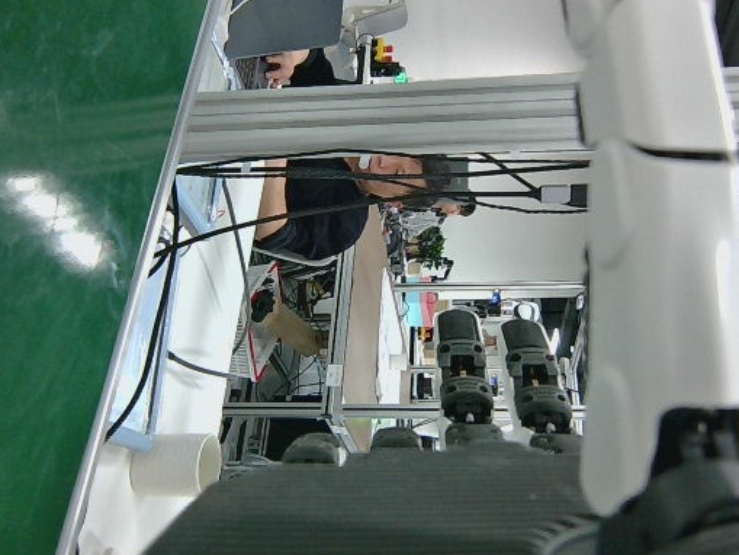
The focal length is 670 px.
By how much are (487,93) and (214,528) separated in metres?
0.52

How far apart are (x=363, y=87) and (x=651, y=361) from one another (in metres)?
0.55

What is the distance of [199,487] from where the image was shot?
90.8 cm

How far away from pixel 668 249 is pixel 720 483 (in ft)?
0.09

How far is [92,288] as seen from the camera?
1.007 ft

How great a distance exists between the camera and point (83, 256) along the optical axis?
0.30 meters

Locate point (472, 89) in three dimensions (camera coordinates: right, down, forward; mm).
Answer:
(88, -160, 568)

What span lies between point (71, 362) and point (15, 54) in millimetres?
123

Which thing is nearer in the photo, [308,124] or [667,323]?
[667,323]

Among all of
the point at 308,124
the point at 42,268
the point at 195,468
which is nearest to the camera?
the point at 42,268

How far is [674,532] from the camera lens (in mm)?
70

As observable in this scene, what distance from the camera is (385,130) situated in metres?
0.57

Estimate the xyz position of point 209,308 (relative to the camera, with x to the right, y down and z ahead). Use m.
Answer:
(-0.273, 0.053, 1.173)

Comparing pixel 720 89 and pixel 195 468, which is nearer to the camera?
pixel 720 89

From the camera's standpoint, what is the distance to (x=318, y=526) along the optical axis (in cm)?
8.9

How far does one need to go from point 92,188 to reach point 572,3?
0.852 ft

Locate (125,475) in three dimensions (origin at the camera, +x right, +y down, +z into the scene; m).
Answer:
(-0.317, 0.258, 0.897)

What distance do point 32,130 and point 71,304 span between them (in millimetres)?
73

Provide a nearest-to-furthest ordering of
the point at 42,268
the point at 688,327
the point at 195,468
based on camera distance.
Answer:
the point at 688,327, the point at 42,268, the point at 195,468

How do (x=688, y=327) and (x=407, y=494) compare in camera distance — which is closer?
(x=688, y=327)

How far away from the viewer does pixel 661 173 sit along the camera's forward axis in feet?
0.26

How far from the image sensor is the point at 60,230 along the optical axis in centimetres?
28.0

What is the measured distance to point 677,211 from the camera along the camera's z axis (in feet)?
0.26
